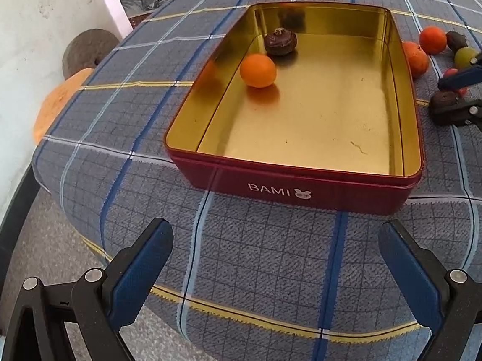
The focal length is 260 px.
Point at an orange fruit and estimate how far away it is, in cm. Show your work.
Pixel: (256, 70)
Edges: (239, 70), (276, 70)
Size in pixels = 276 - 239 = 37 px
True size ≈ 3.6 cm
Distance = focal length × true size / size in pixels = 260 × 3.6 / 37 = 25.3 cm
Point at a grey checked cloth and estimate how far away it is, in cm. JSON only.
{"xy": [291, 295], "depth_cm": 14.9}
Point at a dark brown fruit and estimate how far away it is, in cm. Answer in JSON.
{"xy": [281, 41], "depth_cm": 27.9}
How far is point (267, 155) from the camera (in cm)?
21.2
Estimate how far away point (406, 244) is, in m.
0.08
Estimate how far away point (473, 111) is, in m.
0.15
